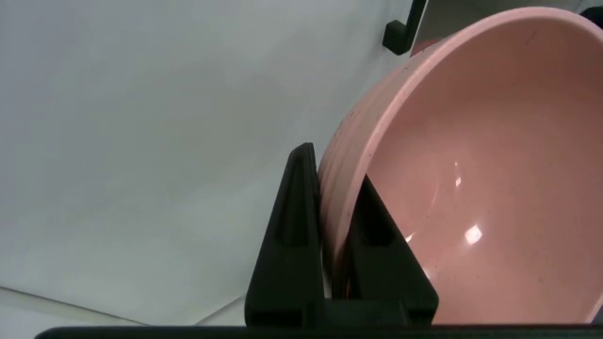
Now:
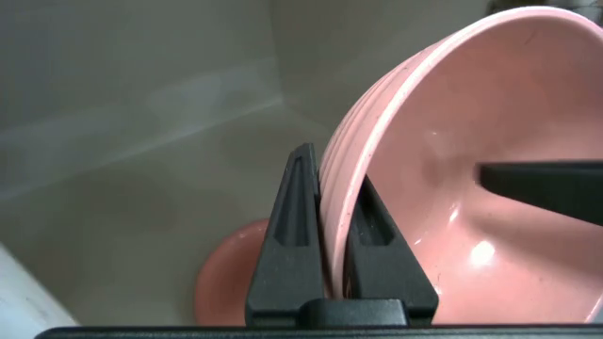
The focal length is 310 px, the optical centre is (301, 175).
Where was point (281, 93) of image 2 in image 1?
out of view
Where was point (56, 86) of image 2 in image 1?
out of view
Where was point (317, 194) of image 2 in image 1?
on the gripper
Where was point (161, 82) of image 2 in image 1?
out of view
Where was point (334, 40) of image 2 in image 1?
out of view
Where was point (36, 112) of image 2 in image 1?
out of view
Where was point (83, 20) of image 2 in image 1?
out of view
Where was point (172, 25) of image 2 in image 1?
out of view
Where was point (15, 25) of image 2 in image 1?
out of view
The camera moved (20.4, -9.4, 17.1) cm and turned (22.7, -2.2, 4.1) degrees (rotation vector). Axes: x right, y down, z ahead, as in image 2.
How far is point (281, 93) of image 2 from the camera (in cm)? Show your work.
Same point in image 1: out of view, so can't triangulate
Estimated depth ≈ 69.9 cm
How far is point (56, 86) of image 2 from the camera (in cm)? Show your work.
Same point in image 1: out of view, so can't triangulate
Estimated depth ≈ 46.1 cm
